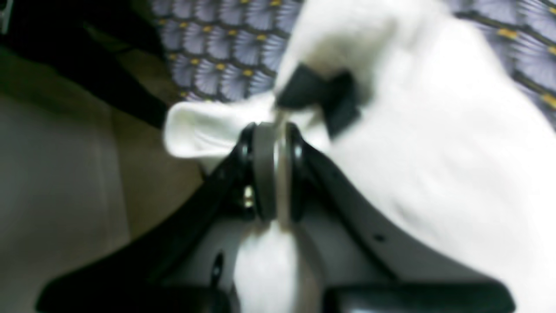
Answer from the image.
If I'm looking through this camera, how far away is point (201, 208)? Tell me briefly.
Point (201, 208) sits about 0.068 m away.

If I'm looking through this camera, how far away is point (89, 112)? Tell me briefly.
Point (89, 112) sits about 1.323 m away.

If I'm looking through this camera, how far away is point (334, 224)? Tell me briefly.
Point (334, 224) sits about 0.068 m away.

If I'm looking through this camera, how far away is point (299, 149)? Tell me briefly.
Point (299, 149) sits about 0.095 m away.

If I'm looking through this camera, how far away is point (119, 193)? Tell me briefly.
Point (119, 193) sits about 1.319 m away.

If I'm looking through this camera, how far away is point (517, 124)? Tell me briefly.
Point (517, 124) sits about 0.112 m away.

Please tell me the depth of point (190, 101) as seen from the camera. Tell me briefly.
I'd say 0.190 m.

